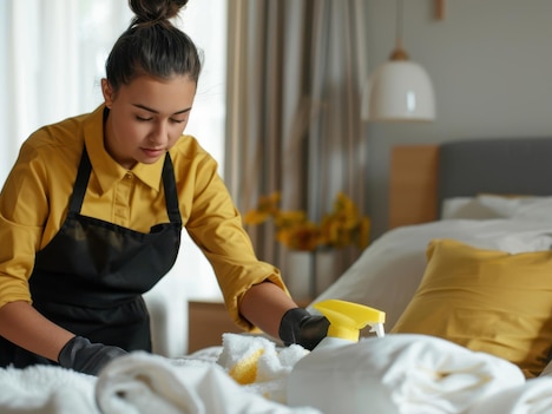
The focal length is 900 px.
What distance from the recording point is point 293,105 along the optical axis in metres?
3.51

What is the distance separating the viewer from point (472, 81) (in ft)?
11.0

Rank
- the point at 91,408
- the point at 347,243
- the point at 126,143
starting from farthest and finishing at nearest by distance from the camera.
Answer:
the point at 347,243 → the point at 126,143 → the point at 91,408

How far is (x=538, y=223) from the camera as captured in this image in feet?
8.38

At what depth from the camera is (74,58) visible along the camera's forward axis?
151 inches

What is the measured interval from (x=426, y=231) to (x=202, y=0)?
5.25 feet

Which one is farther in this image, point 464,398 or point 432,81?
point 432,81

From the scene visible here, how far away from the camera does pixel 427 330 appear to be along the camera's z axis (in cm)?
209

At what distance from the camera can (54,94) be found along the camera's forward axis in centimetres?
383

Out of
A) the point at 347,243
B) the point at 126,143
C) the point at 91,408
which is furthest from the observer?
the point at 347,243

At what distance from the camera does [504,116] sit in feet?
10.8

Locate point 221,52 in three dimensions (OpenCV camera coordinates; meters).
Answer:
(-0.23, -0.64, 3.74)

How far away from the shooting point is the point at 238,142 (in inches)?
145

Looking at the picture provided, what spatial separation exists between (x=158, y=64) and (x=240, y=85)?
2023 mm

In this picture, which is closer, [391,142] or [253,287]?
[253,287]

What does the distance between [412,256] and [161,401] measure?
5.12ft

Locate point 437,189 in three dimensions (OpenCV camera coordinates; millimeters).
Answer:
(589, -65, 3294)

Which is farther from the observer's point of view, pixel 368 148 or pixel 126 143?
pixel 368 148

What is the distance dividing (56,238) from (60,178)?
0.39ft

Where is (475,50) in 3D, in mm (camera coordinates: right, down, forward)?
(744, -584, 3350)

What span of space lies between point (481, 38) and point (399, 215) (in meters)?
0.72

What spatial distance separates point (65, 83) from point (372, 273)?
190 centimetres

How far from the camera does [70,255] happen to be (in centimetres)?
179
